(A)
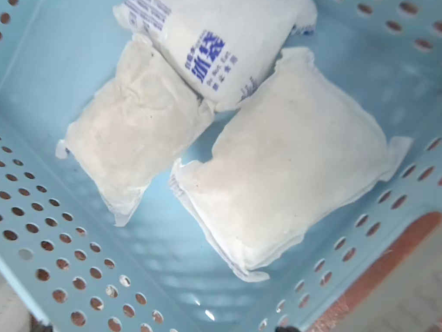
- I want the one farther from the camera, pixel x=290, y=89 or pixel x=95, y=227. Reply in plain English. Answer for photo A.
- For pixel x=290, y=89 versus pixel x=95, y=227, the deeper object is pixel x=95, y=227.
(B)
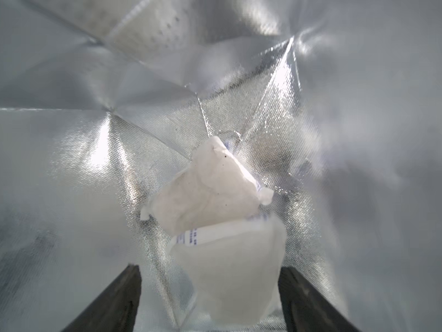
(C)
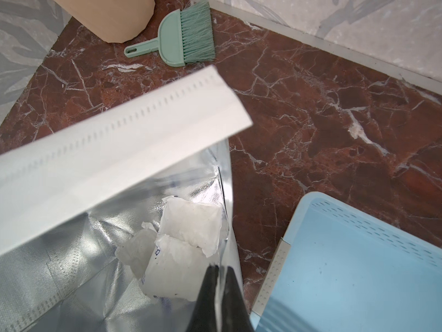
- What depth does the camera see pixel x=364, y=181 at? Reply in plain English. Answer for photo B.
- The depth of pixel x=364, y=181 is 15.5 cm.
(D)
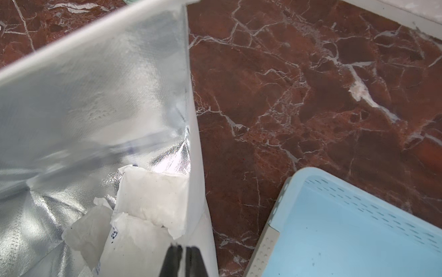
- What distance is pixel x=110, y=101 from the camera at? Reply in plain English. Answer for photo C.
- The camera's distance to pixel x=110, y=101 comes out to 39.1 cm.
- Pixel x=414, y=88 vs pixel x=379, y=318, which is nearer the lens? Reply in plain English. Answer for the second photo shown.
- From the camera's viewpoint, the closer of pixel x=414, y=88 and pixel x=379, y=318 is pixel x=414, y=88.
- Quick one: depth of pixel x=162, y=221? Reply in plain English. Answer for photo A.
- The distance from the camera to pixel x=162, y=221 is 20.5 cm.
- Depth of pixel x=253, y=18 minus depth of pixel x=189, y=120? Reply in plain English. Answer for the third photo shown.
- The depth of pixel x=253, y=18 exceeds that of pixel x=189, y=120 by 31.0 cm.
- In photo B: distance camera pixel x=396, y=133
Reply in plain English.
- Pixel x=396, y=133 lies at roughly 14.8 cm from the camera.
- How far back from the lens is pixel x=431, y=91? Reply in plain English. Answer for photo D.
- The depth of pixel x=431, y=91 is 32.8 cm.
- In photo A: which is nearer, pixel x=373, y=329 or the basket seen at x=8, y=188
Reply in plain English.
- Pixel x=373, y=329 and the basket seen at x=8, y=188 differ in depth, and the closer of them is pixel x=373, y=329.
